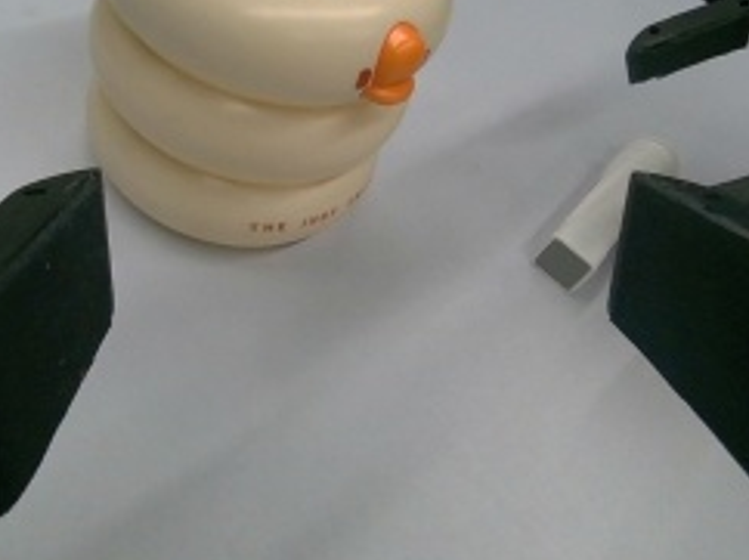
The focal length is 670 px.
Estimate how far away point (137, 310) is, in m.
0.204
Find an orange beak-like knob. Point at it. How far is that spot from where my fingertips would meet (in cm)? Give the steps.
Where the fingertips would meet: at (378, 216), depth ~ 11.2 cm
Orange beak-like knob: at (385, 85), depth ~ 17.4 cm
Ahead = object depth - fingertip depth = 17.4 - 11.2 = 6.2 cm
Right of the fingertips ~ 0.7 cm
Down from the fingertips ~ -3.3 cm
Straight-line distance = sqrt(ahead**2 + right**2 + down**2) = sqrt(6.2**2 + 0.7**2 + (-3.3)**2) = 7.1 cm
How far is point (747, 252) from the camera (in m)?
0.079
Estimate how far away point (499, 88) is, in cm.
33.3
